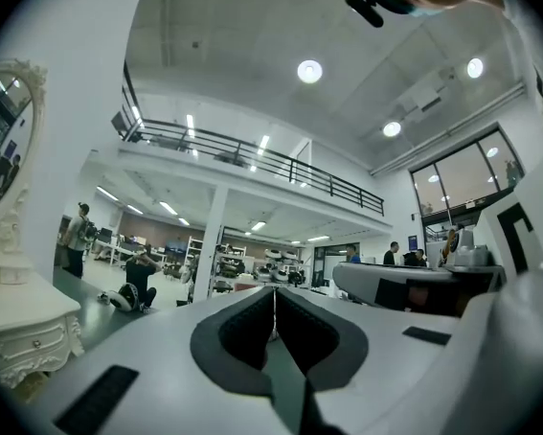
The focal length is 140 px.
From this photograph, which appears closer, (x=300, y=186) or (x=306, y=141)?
(x=300, y=186)

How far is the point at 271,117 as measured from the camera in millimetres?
3705

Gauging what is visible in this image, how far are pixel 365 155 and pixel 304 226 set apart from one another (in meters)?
3.59

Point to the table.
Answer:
(17, 322)

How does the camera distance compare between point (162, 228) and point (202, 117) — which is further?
point (162, 228)

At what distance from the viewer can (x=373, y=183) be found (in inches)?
189.34

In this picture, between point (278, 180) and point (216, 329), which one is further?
point (278, 180)

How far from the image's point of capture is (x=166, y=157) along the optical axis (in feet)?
7.52

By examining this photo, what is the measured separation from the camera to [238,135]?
446.7cm

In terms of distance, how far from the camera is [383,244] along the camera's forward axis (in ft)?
13.52

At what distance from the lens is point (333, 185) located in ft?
12.30

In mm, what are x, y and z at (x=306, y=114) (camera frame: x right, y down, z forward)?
(1052, -3071, 3673)

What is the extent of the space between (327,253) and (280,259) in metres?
3.96

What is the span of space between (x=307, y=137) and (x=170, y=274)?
7.21 m

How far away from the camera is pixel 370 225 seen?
3826 millimetres

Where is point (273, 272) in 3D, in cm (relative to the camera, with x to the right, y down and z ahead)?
(3.8, 112.7, 284.1)

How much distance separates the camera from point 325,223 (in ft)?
13.12

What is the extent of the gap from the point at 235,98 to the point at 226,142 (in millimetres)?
1517
